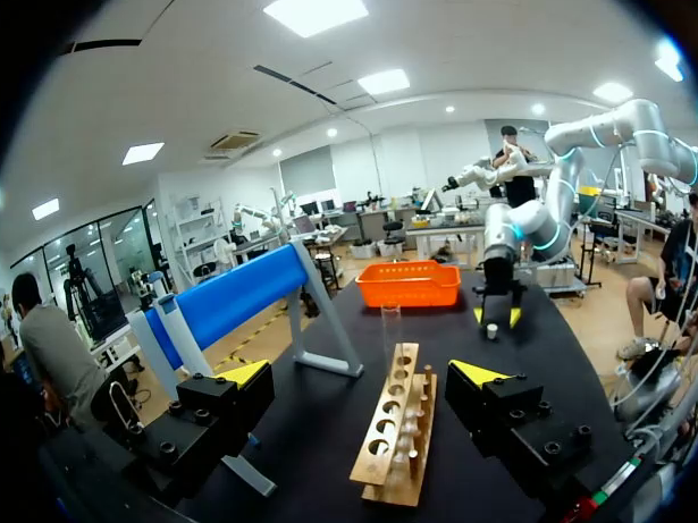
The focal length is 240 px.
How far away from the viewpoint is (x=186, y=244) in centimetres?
383.8

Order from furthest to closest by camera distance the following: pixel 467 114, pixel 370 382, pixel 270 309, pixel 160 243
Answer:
1. pixel 160 243
2. pixel 467 114
3. pixel 270 309
4. pixel 370 382

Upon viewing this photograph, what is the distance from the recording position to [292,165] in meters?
5.949

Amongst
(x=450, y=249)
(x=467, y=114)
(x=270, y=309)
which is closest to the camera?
(x=270, y=309)

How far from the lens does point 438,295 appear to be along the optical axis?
61.1cm

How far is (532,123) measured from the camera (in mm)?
3505

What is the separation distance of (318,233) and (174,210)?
10.726ft

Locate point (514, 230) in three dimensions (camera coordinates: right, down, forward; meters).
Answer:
(0.429, -0.087, 0.517)

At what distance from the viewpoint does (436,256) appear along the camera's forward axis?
8.796 ft

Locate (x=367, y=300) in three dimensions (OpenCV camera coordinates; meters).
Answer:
(0.053, 0.113, 0.696)

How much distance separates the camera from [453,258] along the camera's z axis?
2.594 m

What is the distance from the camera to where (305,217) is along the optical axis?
253.7cm

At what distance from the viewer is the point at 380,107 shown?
3298 millimetres

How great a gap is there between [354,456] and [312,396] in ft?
0.526

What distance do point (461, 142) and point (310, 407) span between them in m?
5.509

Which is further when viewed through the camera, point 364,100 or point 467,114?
point 467,114

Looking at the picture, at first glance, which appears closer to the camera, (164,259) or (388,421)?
(388,421)

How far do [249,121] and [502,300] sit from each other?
3806 millimetres

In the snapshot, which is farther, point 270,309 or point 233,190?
point 233,190

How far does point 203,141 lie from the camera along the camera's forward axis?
2981mm

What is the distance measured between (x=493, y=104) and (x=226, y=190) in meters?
5.663

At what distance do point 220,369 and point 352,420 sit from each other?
6.141 ft

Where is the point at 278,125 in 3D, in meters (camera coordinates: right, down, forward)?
(-1.203, -2.324, 3.505)
